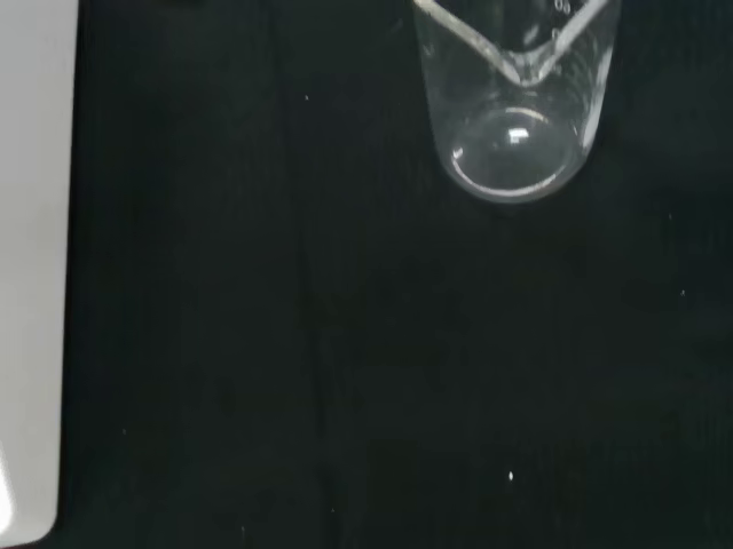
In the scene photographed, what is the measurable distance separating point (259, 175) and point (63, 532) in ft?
0.411

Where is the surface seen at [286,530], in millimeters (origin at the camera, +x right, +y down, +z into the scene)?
(-22, 69, 191)

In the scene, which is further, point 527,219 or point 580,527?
point 527,219

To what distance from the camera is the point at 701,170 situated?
21.7cm

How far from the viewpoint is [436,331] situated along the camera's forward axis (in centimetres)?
20.8

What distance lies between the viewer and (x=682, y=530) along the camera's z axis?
176 mm

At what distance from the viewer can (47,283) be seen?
0.697 ft

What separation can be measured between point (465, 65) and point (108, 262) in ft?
0.451

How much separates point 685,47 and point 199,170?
0.171m

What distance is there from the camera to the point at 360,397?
0.666 feet

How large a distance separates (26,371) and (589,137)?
172 mm

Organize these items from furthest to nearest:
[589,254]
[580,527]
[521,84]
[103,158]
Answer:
1. [103,158]
2. [589,254]
3. [580,527]
4. [521,84]

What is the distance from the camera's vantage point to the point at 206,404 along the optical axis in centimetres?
20.9

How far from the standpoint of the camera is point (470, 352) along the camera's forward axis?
20.4 centimetres

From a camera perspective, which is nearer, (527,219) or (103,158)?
(527,219)

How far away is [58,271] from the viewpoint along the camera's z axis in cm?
21.9

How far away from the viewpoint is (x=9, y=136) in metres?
0.211

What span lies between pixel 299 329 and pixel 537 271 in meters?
0.075

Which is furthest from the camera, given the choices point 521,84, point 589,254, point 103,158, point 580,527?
point 103,158

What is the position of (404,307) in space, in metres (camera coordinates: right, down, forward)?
(0.011, 0.010, 0.213)

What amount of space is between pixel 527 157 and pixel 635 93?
0.183 ft

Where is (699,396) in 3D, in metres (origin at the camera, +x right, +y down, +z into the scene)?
(0.088, 0.032, 0.189)

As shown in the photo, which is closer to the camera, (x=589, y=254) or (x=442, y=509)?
(x=442, y=509)
